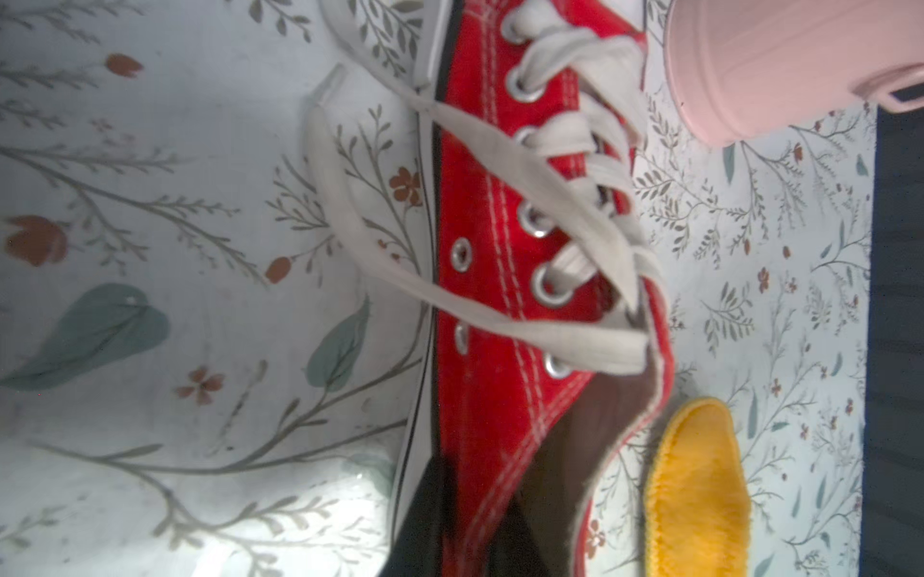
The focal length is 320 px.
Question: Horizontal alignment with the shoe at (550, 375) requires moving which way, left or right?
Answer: right

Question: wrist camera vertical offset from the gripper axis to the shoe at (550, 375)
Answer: 40 millimeters up

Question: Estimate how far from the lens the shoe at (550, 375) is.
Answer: 71 millimeters

